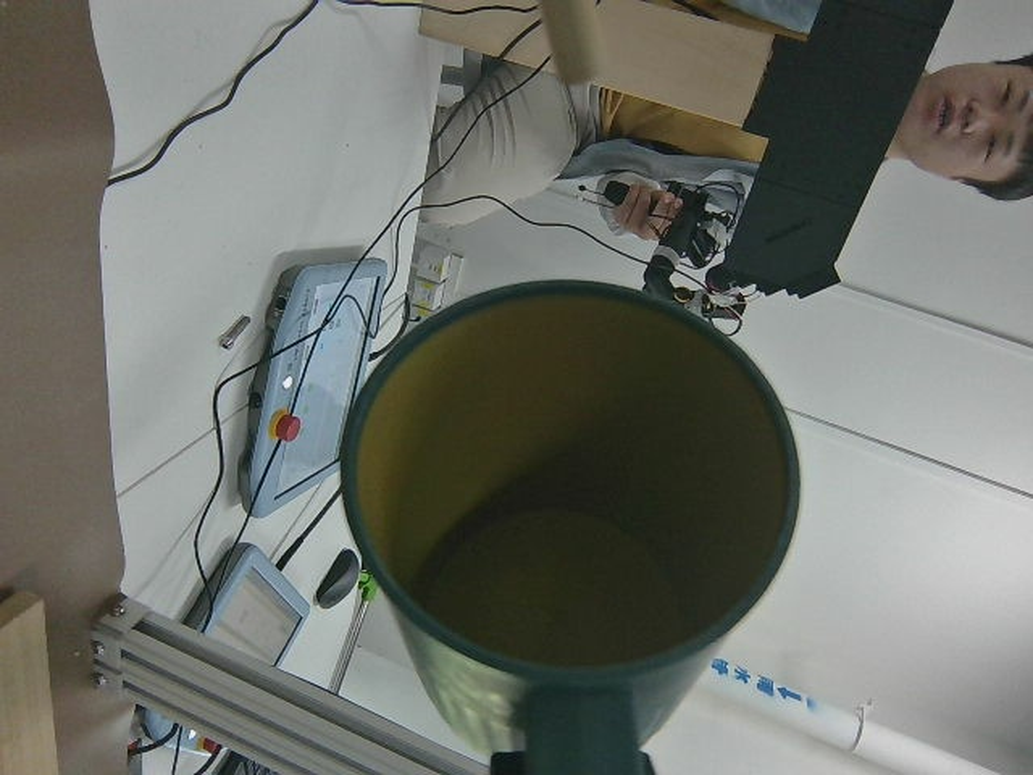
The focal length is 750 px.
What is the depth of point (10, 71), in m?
0.311
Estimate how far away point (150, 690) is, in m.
0.506
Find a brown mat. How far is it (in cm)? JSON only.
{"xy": [49, 322], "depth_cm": 37.8}
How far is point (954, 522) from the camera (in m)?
2.334
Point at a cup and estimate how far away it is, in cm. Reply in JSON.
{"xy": [570, 532], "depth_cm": 19.0}
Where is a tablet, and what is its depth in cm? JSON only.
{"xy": [315, 397], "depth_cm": 89.7}
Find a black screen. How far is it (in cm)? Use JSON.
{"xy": [832, 129], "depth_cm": 80.4}
